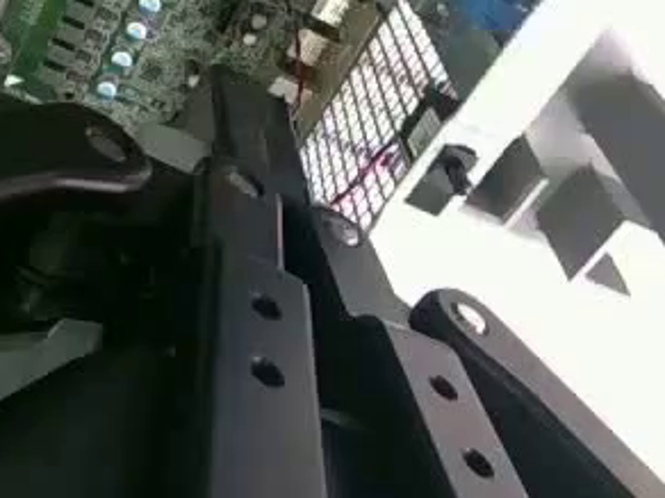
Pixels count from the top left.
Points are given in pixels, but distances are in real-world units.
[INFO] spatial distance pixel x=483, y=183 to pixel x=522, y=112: 187 mm.
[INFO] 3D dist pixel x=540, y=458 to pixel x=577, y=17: 116 mm.
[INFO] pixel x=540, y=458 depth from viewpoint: 114 mm.
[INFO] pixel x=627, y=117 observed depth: 391 mm.
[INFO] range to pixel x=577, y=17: 199 mm.
